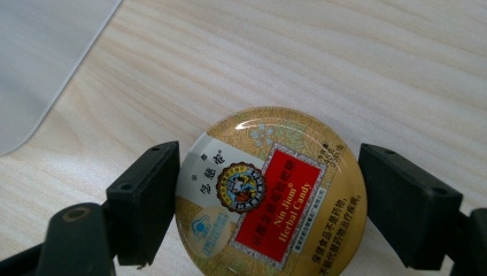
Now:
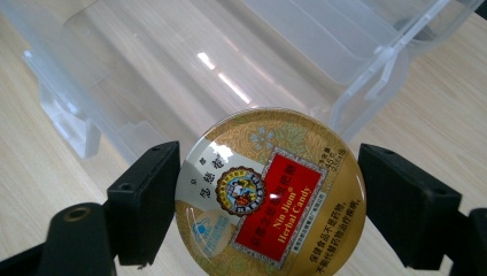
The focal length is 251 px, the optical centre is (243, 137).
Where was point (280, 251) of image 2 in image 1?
moved
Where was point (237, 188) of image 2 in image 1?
moved
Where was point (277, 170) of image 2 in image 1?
moved
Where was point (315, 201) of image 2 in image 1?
moved
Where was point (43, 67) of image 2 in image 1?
out of view
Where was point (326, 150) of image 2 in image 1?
moved
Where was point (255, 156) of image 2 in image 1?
moved
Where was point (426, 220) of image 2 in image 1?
on the gripper
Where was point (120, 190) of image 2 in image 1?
on the gripper
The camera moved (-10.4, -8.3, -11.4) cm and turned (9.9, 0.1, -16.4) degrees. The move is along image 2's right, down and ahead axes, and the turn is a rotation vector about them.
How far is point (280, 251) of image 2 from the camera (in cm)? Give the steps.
Same point in image 1: it moved, so can't triangulate
Depth ≈ 7.6 cm
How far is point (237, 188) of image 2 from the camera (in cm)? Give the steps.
Same point in image 1: it moved, so can't triangulate
Depth ≈ 7.7 cm
